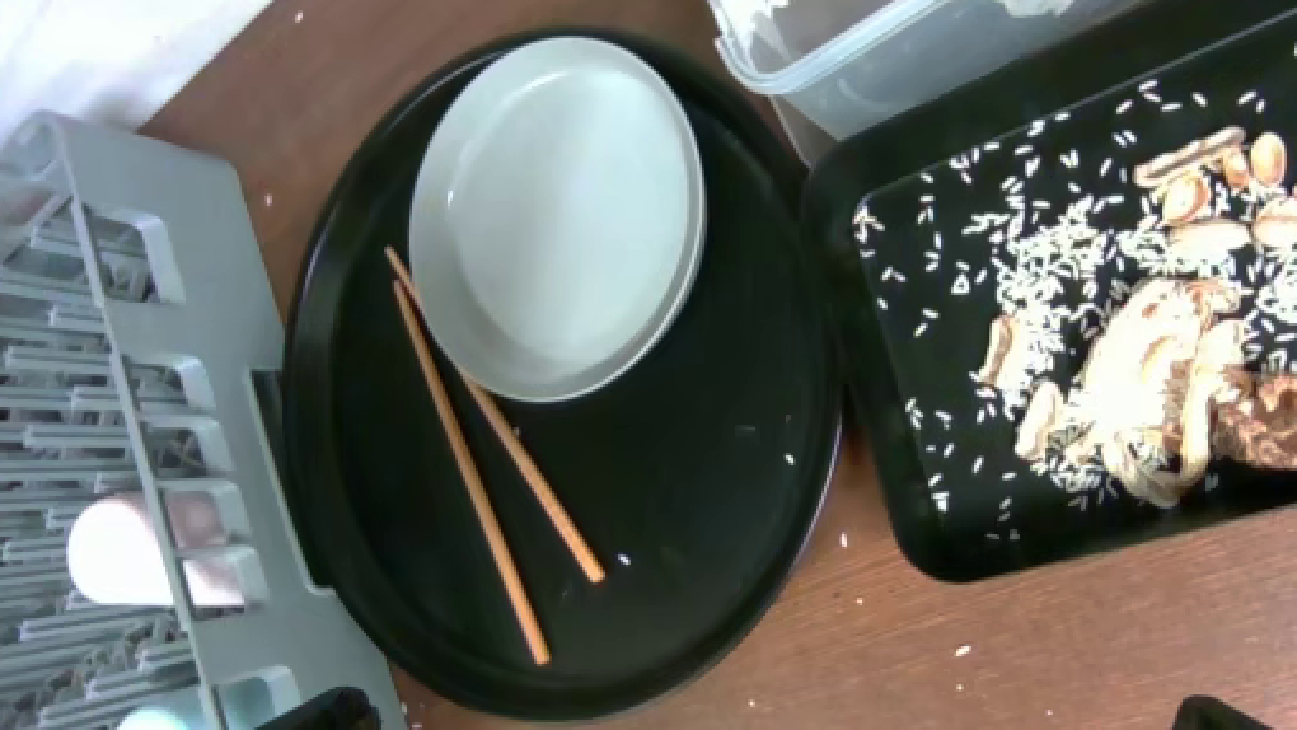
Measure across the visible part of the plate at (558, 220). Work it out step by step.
True size ≈ 18.7 cm
Edges: (556, 39), (556, 398)
Size in pixels = 398 − 39 = 359 px
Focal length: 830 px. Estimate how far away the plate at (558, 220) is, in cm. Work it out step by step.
Distance = focal length × true size ÷ size in pixels = 830 × 18.7 ÷ 359 = 43.2 cm
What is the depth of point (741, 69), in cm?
31.9
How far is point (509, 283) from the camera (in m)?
0.458
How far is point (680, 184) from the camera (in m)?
0.412
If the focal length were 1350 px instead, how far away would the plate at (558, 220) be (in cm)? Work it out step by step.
Distance = focal length × true size ÷ size in pixels = 1350 × 18.7 ÷ 359 = 70.3 cm
